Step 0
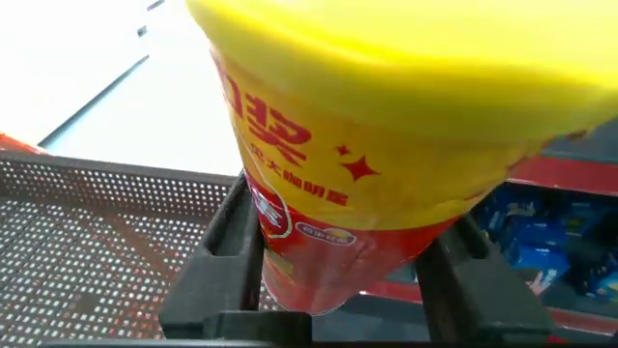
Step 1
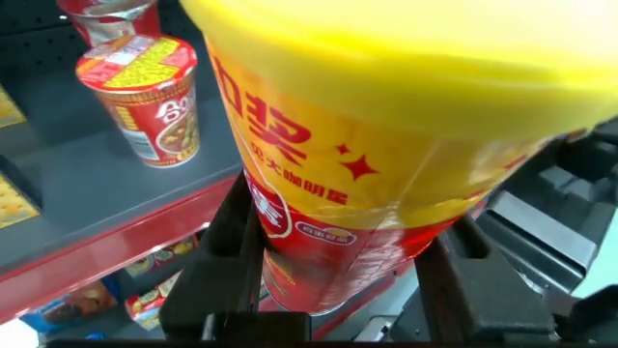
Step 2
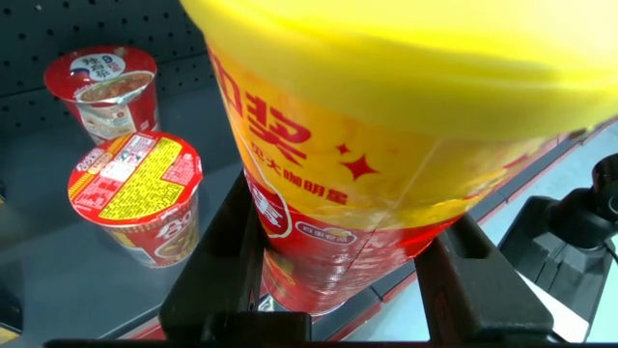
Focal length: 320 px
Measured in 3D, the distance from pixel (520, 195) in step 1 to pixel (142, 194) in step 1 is 51 centimetres.
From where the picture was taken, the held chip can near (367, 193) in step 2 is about 5 centimetres away.
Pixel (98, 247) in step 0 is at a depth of 42 centimetres.
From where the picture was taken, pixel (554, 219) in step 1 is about 45 centimetres away.
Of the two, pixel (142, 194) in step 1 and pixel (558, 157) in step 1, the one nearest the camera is pixel (142, 194) in step 1.
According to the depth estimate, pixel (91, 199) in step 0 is 46 centimetres from the camera.
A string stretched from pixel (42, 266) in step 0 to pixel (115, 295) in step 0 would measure 11 centimetres.
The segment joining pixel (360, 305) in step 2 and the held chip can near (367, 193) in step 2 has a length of 113 centimetres.
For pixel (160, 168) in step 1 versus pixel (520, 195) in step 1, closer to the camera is pixel (160, 168) in step 1.
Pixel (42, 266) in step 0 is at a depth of 40 centimetres.
